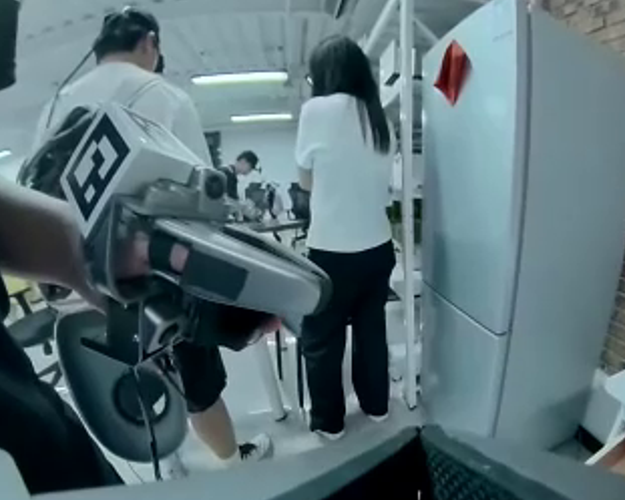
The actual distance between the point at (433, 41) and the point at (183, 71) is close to 4014 mm.
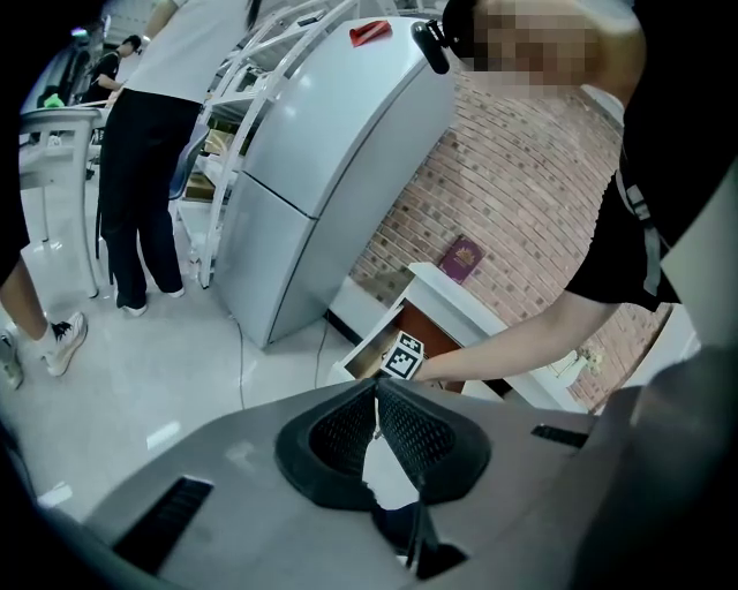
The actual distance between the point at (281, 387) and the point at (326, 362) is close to 288 mm.
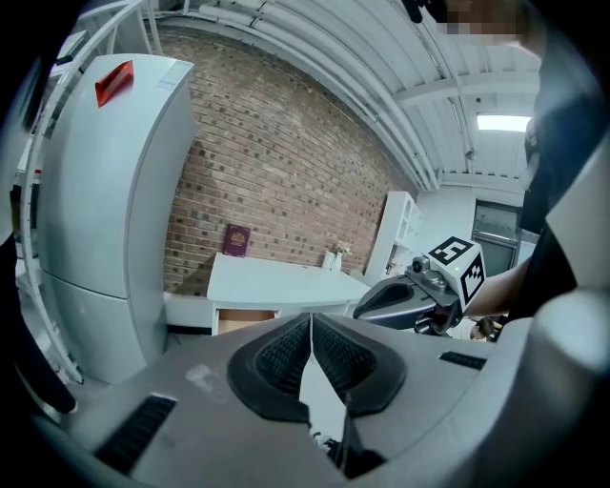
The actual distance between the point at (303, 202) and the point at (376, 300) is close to 1098 mm.
